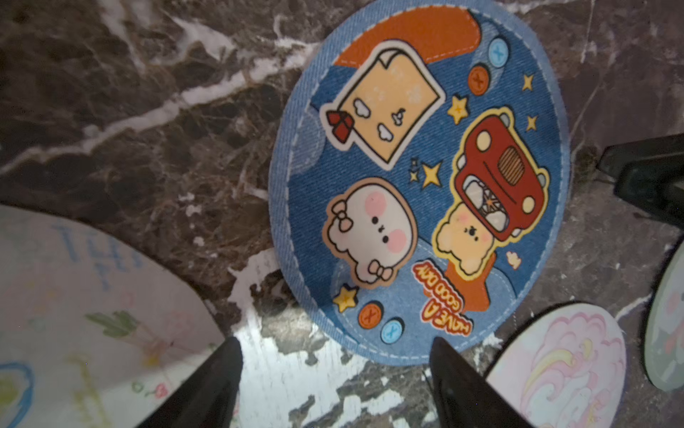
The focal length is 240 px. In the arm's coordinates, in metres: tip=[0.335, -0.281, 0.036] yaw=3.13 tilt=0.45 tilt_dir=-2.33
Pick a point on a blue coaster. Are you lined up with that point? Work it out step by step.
Blue coaster: at (421, 162)
Spot straight below the gripper: (322, 317)
Error right in the image ≈ 0.051 m
Error up in the image ≈ 0.069 m
Image right, in the arm's axes = (cos(yaw), sin(yaw)) = (cos(3.13), sin(3.13)) = (-1.000, 0.012)
Image up, in the arm's axes = (-sin(yaw), cos(yaw)) = (-0.012, -1.000)
Move = error right × image right + error up × image up = 0.051 × (-1.000, 0.012) + 0.069 × (-0.012, -1.000) = (-0.052, -0.068) m
New position = tip + move = (0.335, -0.281) + (-0.052, -0.068) = (0.283, -0.349) m
Distance to move = √((-0.052)² + (-0.068)²) = 0.086 m
Lined up (within 0.02 m)? 0.086 ≥ 0.02, so no
